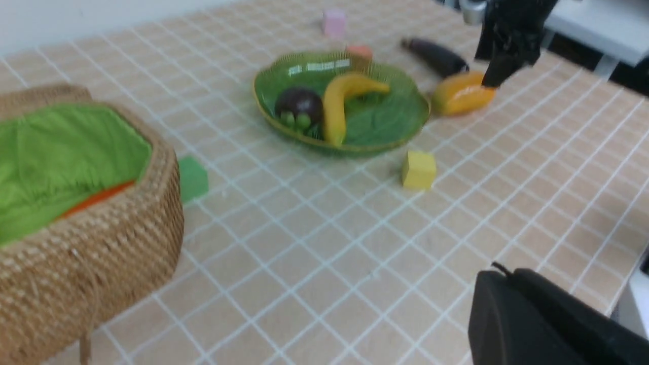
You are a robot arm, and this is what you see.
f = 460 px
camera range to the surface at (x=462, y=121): 73 centimeters.
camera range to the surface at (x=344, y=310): 45 centimeters.
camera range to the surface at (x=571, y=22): 114 centimeters.
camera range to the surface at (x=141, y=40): 78 centimeters.
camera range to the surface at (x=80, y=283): 34 centimeters.
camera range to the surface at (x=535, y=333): 9 centimeters.
